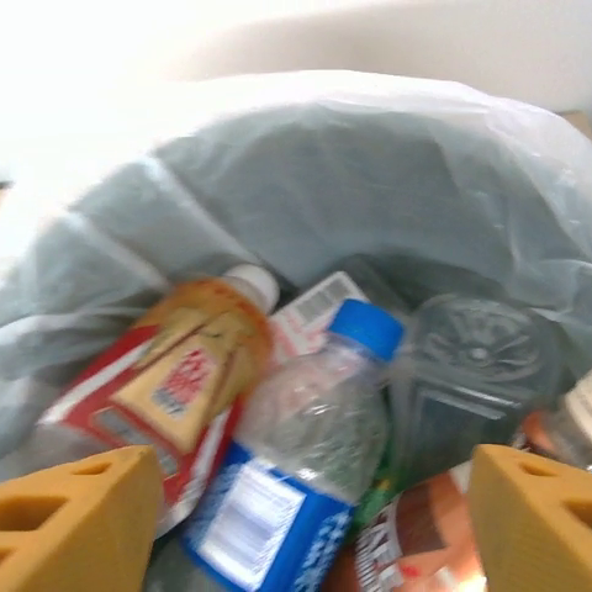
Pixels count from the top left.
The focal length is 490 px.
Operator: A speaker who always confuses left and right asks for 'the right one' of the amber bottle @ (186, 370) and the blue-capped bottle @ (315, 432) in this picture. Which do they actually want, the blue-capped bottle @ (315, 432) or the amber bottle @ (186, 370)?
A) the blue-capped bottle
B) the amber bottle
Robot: B)
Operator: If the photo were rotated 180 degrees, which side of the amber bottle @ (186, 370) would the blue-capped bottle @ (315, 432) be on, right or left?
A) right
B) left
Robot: B)
